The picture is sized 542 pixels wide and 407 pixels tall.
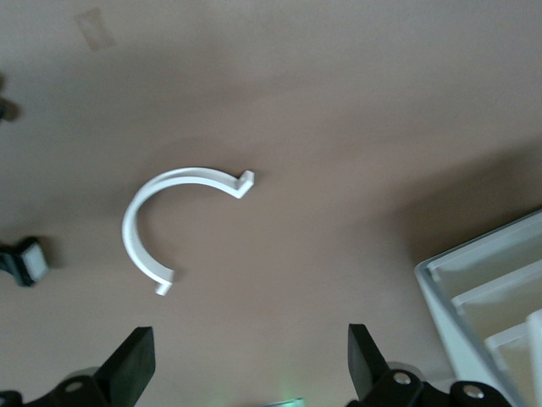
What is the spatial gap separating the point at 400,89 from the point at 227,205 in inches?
8.98

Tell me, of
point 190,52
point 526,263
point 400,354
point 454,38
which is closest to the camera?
point 190,52

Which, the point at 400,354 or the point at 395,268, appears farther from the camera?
the point at 400,354

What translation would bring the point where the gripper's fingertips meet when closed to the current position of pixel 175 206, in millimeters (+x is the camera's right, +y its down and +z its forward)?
(-103, -63, 216)

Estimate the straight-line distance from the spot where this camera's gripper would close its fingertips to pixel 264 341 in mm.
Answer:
388

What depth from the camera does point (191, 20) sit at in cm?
28.8

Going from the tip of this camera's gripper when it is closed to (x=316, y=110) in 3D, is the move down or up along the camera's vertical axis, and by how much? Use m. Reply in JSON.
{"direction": "up", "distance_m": 0.163}

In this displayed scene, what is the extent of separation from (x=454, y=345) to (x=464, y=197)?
0.215 meters

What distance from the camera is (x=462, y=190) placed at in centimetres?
41.6

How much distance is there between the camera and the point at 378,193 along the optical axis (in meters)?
0.404

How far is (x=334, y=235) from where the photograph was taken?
1.407 ft

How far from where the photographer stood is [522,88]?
35.6 centimetres

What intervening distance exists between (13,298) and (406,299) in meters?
0.553

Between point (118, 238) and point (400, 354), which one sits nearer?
point (118, 238)

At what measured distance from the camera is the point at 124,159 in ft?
1.130

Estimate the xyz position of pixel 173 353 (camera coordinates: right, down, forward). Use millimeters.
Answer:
(-157, 228, 511)

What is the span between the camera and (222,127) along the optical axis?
340mm

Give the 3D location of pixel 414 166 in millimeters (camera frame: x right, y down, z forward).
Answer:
(168, -48, 390)

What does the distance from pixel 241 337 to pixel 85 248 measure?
0.261 metres

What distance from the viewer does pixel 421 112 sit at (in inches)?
14.05

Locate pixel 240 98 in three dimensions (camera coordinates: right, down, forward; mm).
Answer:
(-33, -108, 327)

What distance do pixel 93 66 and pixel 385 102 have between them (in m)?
0.288

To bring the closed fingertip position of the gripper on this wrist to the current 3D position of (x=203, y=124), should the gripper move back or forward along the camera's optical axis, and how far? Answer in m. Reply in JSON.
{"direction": "forward", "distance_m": 0.171}

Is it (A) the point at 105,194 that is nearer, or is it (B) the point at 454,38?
(B) the point at 454,38

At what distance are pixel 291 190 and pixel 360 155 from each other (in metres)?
0.088

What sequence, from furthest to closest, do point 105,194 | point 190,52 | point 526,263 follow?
point 526,263, point 105,194, point 190,52

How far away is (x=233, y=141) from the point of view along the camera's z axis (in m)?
0.349
